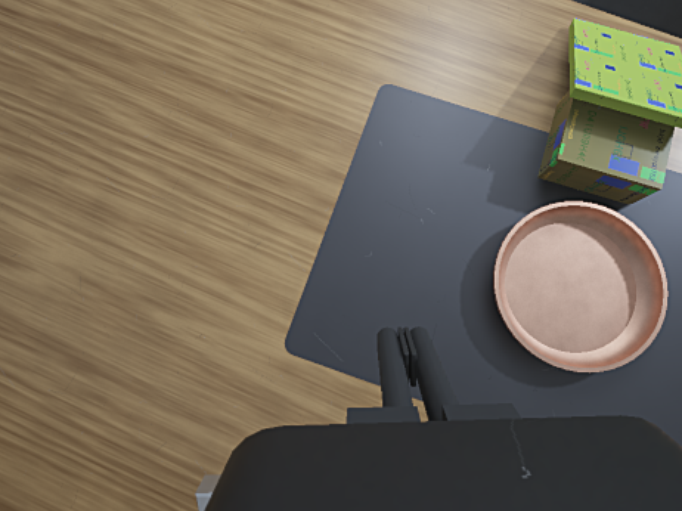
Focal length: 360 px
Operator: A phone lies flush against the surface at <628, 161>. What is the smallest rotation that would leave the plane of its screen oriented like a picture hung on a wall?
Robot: 90°.
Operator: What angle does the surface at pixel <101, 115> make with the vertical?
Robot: 90°.
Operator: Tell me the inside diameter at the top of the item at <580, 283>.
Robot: 161 mm.
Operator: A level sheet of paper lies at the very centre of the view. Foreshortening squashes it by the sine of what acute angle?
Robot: 77°.
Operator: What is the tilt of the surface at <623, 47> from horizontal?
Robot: 24°.
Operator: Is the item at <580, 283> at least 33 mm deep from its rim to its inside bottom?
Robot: No.
